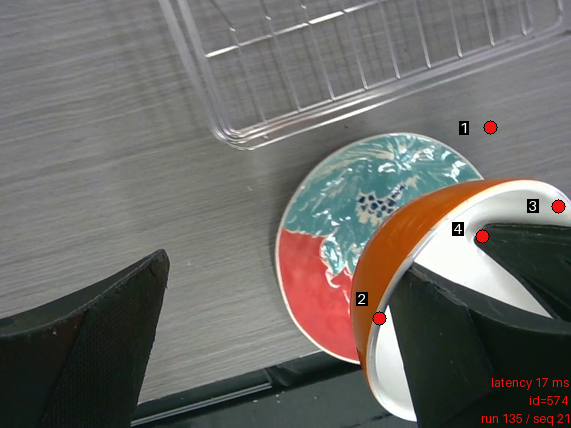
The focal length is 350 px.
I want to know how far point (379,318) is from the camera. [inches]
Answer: 4.9 inches
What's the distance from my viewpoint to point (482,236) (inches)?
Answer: 7.0 inches
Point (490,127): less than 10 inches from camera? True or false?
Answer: False
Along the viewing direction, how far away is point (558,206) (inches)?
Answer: 5.9 inches
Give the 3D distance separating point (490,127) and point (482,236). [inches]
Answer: 8.3 inches
